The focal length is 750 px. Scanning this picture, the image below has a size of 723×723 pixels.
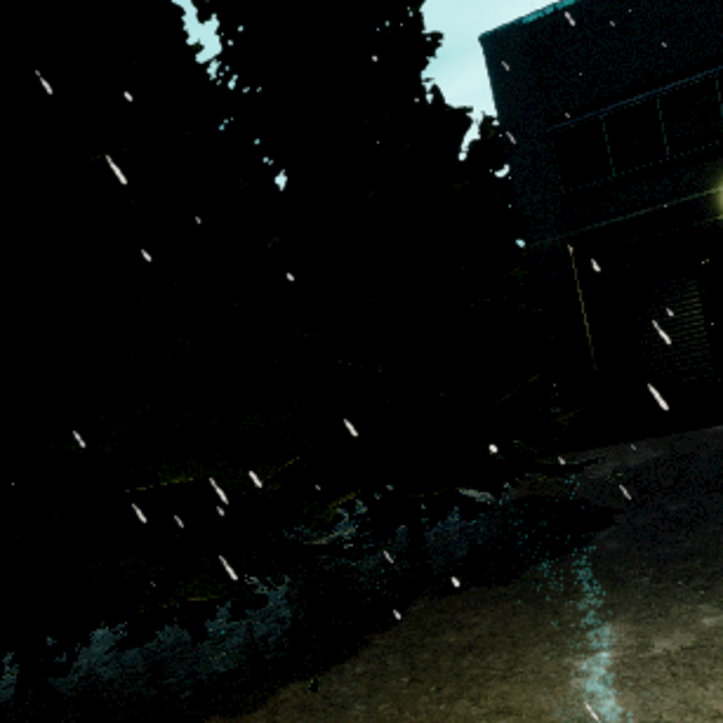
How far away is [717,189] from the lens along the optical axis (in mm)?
18125

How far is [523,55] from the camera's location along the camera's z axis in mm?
19211

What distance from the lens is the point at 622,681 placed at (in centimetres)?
648

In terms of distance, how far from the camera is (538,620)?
832cm

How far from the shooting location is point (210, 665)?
902 cm

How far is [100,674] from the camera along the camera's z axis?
9544mm

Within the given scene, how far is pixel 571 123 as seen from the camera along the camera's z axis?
19.2 m
